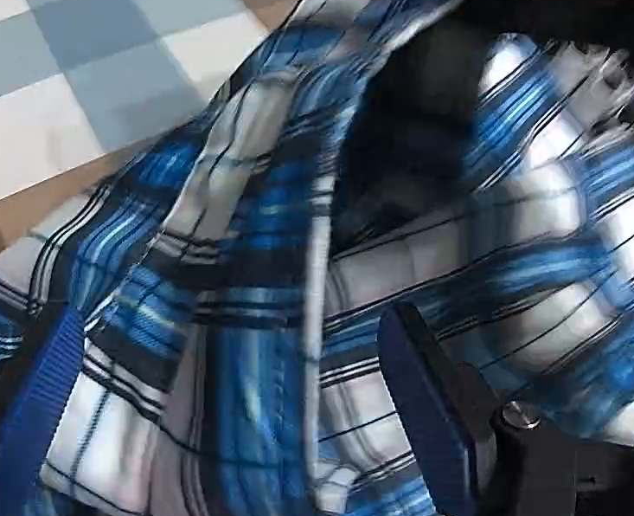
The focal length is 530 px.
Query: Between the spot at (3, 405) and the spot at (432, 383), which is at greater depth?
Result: The spot at (432, 383)
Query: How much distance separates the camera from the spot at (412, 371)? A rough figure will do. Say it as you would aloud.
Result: One hundred four millimetres
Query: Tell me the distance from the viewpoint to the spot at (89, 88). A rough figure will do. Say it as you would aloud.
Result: Two hundred fifty-four millimetres
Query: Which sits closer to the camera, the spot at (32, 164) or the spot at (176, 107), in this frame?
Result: The spot at (32, 164)
